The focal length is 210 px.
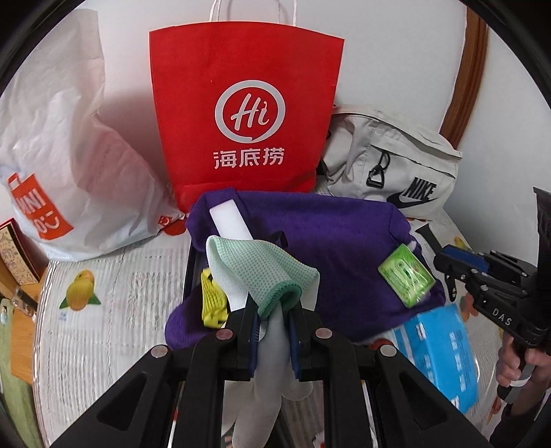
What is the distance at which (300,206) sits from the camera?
1.053 feet

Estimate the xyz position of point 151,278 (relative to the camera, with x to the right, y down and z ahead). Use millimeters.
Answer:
(-155, 50, 237)

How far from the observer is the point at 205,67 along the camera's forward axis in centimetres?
16.1

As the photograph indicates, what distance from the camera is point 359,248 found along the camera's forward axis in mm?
303

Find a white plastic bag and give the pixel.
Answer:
(62, 145)

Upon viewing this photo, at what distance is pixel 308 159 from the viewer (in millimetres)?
296

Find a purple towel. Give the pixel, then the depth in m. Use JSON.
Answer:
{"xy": [327, 234], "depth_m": 0.315}

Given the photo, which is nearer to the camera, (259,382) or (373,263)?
(259,382)

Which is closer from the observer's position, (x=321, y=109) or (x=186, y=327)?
(x=186, y=327)

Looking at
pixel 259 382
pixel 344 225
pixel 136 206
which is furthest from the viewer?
pixel 344 225

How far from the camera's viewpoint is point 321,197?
0.321 metres

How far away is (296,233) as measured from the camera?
1.014 feet

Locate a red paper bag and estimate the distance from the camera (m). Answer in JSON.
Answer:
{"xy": [244, 114], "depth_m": 0.219}

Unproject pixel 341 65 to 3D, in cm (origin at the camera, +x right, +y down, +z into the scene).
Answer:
(12.9, -32.4, 27.9)

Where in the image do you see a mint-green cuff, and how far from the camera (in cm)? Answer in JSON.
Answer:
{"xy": [255, 262], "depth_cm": 11.5}

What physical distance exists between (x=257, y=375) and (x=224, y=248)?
7.3cm

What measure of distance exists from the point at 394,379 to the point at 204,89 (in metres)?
0.276

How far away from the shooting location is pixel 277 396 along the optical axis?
0.306 ft

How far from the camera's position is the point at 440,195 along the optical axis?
1.104 feet

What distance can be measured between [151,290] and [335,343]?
0.234m

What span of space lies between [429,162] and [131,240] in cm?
51.3
